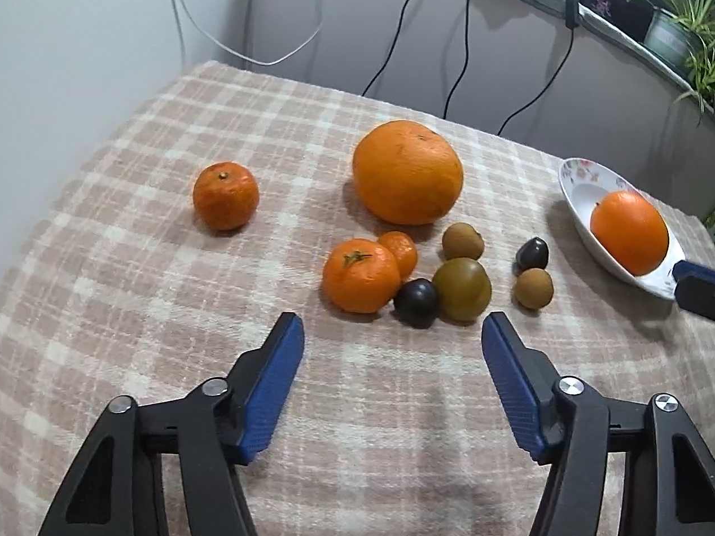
Working leftmost-first in the camera view, which should be grasped before the other, the green-brown plum at 461,289 or the lone tangerine at 226,196? The lone tangerine.
If the dark plum at 416,303 and the lone tangerine at 226,196 were accidentally swapped, on which side of the dark plum at 416,303 would the lone tangerine at 226,196 then be, right or left? Right.
In OpenGL-style texture coordinates with v = 0 at the bottom of the image, which has the greater v, the dark plum at 416,303 or the lone tangerine at 226,196? The lone tangerine.
